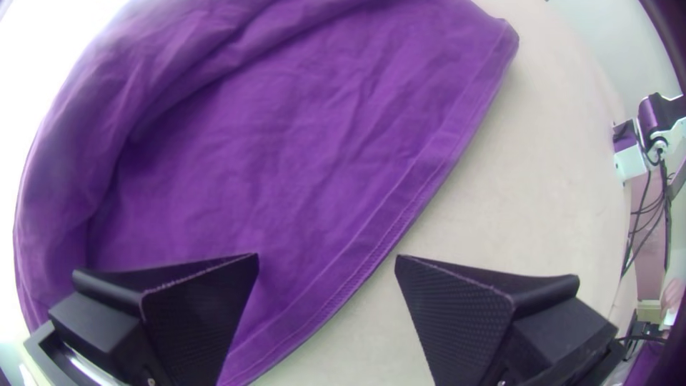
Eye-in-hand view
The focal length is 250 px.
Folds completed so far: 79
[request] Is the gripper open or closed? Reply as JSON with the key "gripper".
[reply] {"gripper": "open"}
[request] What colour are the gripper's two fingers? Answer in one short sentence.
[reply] The gripper's fingers are black.
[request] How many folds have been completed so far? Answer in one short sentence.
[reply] 79 folds have been completed so far.
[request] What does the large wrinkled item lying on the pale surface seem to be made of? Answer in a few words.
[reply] Thin woven fabric
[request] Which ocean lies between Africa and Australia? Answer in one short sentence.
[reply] The Indian Ocean lies between Africa and Australia.
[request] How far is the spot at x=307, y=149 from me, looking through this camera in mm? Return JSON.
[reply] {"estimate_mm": 125}
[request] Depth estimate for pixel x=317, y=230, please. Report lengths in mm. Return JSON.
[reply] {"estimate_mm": 119}
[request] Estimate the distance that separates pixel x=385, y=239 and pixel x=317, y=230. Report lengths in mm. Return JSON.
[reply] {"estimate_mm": 34}
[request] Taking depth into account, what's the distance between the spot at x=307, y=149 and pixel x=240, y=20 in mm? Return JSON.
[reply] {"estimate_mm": 101}
